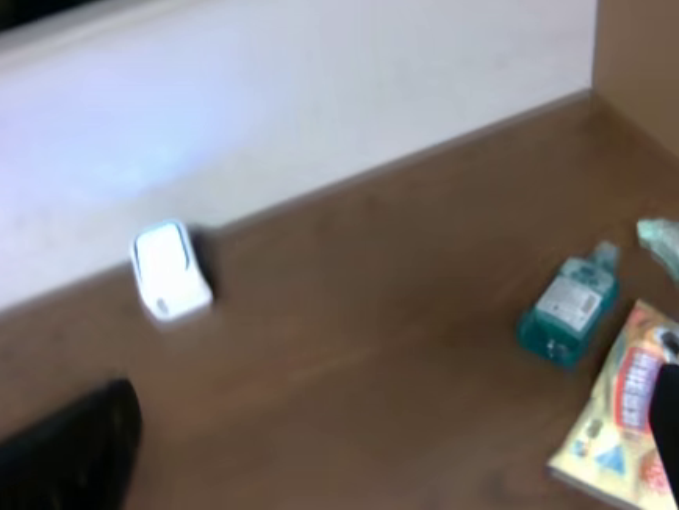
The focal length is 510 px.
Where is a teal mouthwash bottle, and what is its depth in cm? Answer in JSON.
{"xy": [573, 304], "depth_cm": 61.1}
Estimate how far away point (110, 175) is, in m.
0.758
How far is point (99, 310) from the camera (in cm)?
81.9
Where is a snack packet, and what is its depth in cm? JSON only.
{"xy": [604, 460], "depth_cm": 51.3}
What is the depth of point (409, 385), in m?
0.618
